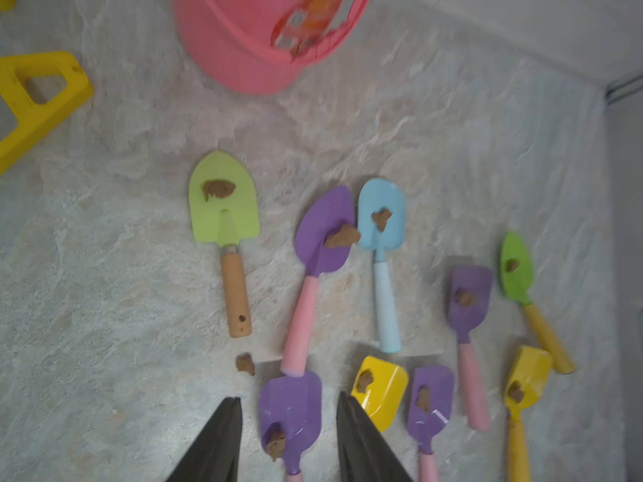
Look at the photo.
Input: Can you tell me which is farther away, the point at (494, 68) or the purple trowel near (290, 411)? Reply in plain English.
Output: In this photo, of the point at (494, 68) and the purple trowel near (290, 411), the more distant one is the point at (494, 68).
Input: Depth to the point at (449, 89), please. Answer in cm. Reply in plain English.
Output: The distance from the camera to the point at (449, 89) is 45.1 cm.
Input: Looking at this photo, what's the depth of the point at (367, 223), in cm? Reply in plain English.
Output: The point at (367, 223) has a depth from the camera of 35.8 cm.
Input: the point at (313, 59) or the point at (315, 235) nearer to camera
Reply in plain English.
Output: The point at (313, 59) and the point at (315, 235) differ in depth, and the closer of them is the point at (313, 59).
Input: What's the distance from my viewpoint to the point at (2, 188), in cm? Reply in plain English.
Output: From the lens, the point at (2, 188) is about 21.3 cm away.
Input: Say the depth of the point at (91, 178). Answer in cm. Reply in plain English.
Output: The camera's distance to the point at (91, 178) comes out to 24.2 cm.
